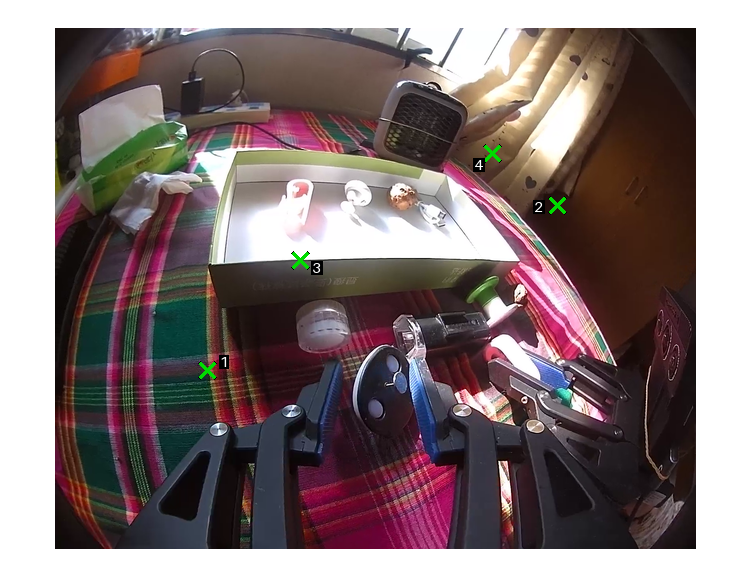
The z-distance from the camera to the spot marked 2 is 75.6 centimetres.
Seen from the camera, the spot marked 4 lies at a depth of 65.0 centimetres.
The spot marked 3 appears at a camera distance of 11.3 centimetres.
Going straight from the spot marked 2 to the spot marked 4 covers 38.9 centimetres.
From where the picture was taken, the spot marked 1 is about 10.2 centimetres away.
